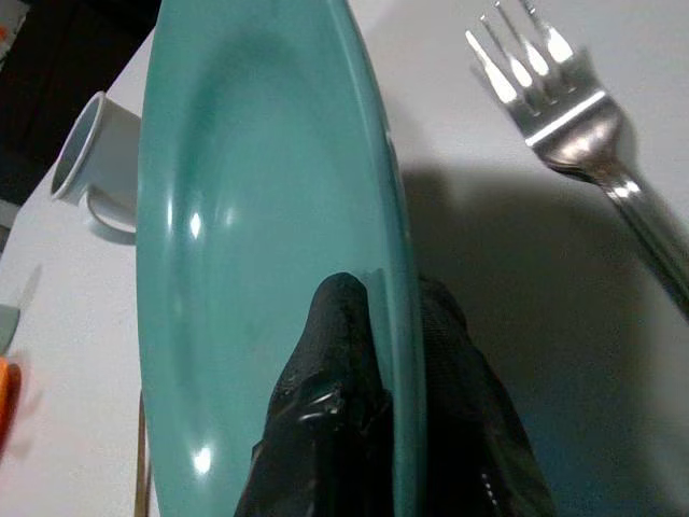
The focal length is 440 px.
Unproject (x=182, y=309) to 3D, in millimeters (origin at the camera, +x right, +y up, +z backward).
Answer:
(-76, -26, -206)

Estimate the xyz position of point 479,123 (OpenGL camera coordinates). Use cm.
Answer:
(4.5, 4.4, -14.7)

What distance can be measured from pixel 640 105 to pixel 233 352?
0.158 m

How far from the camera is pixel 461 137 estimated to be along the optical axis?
0.151 m

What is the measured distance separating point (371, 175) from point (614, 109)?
9.0 cm

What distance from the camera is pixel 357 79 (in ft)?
0.207

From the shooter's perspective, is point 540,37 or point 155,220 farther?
point 155,220

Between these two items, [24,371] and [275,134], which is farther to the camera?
[24,371]

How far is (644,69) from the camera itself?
0.114m

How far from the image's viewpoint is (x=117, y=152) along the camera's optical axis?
277mm

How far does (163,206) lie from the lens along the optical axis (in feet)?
0.680

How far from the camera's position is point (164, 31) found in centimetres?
14.9

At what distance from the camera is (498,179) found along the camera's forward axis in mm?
135

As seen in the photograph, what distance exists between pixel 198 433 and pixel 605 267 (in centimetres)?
16.6

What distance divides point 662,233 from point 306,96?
0.090 m

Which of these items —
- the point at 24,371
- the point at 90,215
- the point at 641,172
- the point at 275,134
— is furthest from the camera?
the point at 24,371

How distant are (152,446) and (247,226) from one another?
0.110 metres

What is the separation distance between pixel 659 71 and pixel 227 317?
6.45 inches

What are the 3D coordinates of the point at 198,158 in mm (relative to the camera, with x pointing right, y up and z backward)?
(-62, 40, -186)

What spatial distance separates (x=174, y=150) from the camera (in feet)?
0.627

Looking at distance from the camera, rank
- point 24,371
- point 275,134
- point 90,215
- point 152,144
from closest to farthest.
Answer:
point 275,134 → point 152,144 → point 90,215 → point 24,371

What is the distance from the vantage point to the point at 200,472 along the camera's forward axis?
0.179 meters
